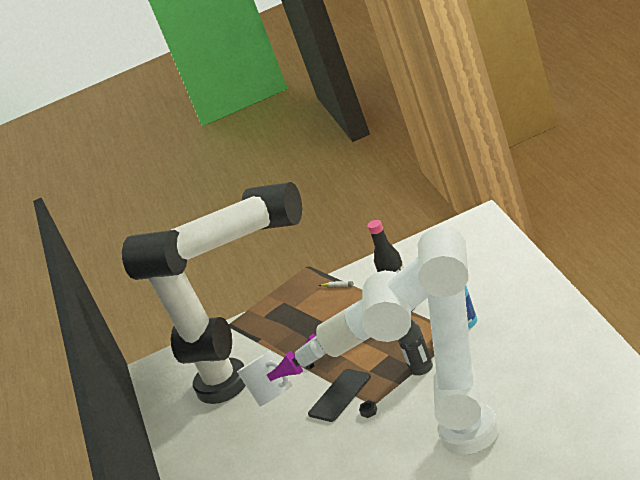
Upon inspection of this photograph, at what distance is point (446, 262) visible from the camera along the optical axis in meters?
2.292

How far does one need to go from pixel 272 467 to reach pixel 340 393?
225 mm

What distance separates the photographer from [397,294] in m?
2.331

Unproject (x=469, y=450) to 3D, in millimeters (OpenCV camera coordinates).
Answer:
(284, 399, 2511)

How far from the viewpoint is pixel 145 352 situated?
15.904ft

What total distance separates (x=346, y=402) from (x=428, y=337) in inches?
9.63

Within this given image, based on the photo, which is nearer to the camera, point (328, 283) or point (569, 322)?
point (569, 322)

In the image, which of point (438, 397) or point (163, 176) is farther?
point (163, 176)

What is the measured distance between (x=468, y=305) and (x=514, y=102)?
96.08 inches

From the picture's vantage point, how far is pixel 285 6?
5.845 m

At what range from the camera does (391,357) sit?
2.848 meters

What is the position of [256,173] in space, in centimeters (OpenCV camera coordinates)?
(-27.5, -28.8, 573.0)

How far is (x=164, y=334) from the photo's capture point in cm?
490.6

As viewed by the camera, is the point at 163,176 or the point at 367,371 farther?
the point at 163,176

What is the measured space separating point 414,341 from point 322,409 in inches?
9.54

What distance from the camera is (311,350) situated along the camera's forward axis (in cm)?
239.5

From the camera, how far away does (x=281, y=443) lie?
2.731 m
